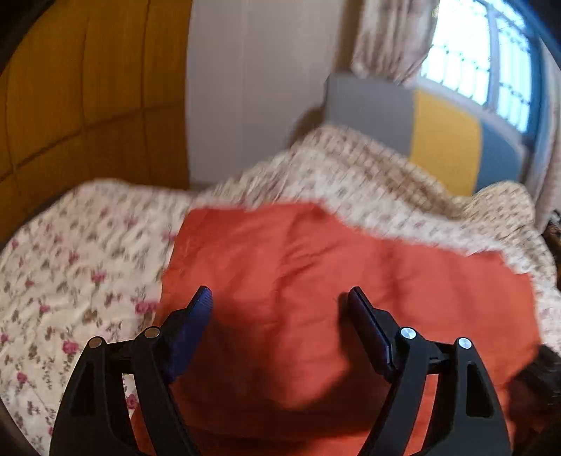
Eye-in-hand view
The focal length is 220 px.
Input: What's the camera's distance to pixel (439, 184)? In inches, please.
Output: around 26.0 in
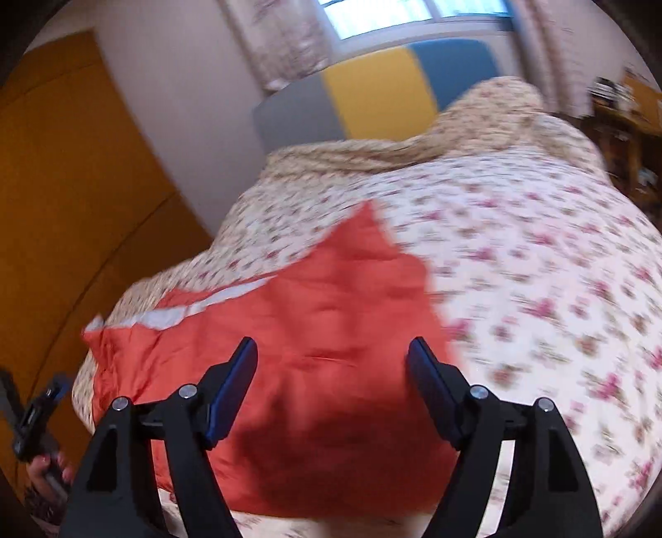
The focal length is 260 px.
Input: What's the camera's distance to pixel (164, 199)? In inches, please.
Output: around 57.2 in
